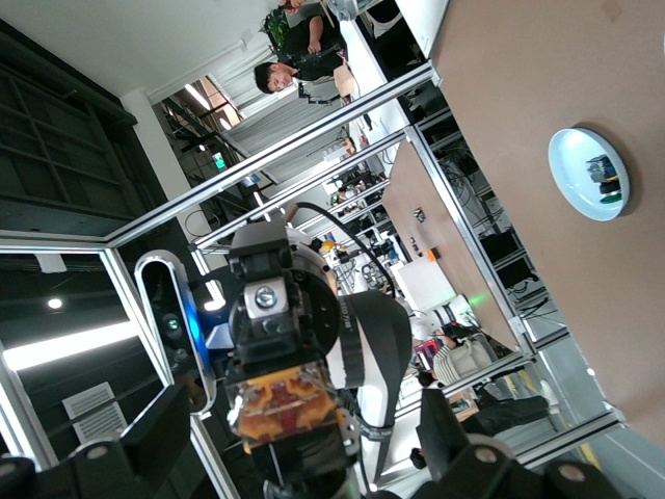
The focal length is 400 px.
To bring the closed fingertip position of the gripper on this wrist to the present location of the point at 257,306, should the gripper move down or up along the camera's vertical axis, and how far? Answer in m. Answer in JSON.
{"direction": "up", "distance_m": 0.039}

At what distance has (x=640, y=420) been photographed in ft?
3.314

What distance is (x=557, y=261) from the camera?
1025 millimetres

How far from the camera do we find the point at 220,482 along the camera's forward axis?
124.6 centimetres

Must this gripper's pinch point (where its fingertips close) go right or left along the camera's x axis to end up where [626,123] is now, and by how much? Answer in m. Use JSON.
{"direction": "right", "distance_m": 0.445}

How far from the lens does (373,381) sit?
42.6 centimetres

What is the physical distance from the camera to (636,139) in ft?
1.945

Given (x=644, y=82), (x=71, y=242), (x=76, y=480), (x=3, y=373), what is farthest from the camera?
(x=71, y=242)

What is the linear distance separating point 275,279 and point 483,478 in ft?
0.334

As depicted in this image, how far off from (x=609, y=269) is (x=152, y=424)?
933mm

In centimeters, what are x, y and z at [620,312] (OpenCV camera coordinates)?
(61.5, 13.2, 85.8)

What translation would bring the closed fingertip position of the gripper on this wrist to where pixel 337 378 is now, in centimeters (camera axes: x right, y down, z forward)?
(1.3, 7.3, 25.3)

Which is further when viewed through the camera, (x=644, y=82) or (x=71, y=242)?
(x=71, y=242)

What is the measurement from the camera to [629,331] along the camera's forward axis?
86.1 centimetres

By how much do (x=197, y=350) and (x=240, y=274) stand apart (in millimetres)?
134

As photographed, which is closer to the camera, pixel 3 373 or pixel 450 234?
pixel 3 373

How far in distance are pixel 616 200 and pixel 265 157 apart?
2.986 feet

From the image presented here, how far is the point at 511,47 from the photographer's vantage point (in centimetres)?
77.4

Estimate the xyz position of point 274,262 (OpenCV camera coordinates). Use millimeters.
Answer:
(-26, 5, 172)

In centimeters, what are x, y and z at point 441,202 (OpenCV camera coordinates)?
(50.2, -23.3, 191.1)

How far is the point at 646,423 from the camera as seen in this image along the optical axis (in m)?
0.989

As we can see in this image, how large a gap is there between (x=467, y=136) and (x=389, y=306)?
0.930 m

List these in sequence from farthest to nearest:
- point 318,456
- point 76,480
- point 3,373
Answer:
point 3,373
point 318,456
point 76,480

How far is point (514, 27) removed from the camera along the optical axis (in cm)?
73.5

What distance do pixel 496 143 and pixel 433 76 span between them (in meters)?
0.318

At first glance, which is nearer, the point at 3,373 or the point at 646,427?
the point at 3,373

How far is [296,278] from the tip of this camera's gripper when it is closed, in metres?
0.115
